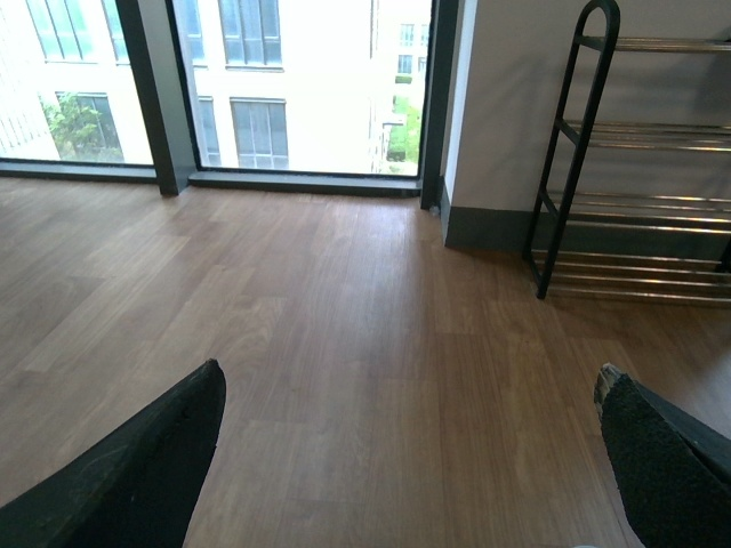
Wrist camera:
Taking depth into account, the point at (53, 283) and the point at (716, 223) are 158.4 cm apart.
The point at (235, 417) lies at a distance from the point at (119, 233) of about 81.1 cm.
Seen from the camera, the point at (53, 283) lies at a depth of 103.3 cm.
